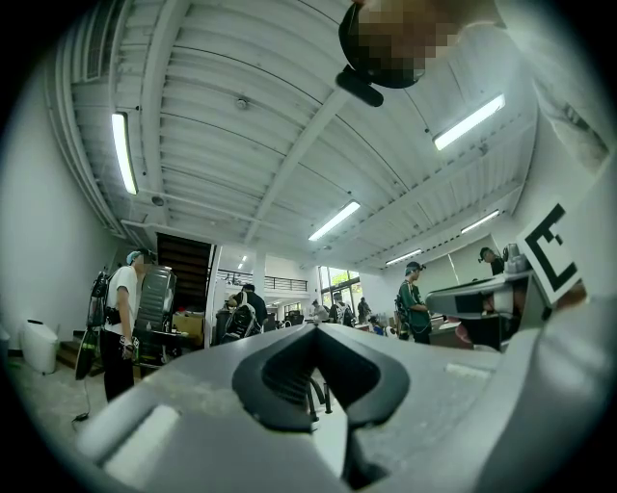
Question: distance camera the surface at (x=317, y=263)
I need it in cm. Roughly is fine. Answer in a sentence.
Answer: The surface at (x=317, y=263) lies at roughly 401 cm from the camera.

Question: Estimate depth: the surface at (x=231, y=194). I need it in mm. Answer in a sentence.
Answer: Relative to the camera, the surface at (x=231, y=194) sits at a depth of 1940 mm.

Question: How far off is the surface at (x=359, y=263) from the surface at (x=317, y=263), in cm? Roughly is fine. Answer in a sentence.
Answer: Between the surface at (x=317, y=263) and the surface at (x=359, y=263), the distance is 156 cm.

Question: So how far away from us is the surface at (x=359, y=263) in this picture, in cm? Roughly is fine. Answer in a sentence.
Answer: The distance from the camera to the surface at (x=359, y=263) is 468 cm.

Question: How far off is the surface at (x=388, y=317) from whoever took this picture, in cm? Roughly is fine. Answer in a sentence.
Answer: Seen from the camera, the surface at (x=388, y=317) lies at a depth of 477 cm.

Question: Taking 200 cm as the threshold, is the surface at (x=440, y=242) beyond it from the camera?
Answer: yes

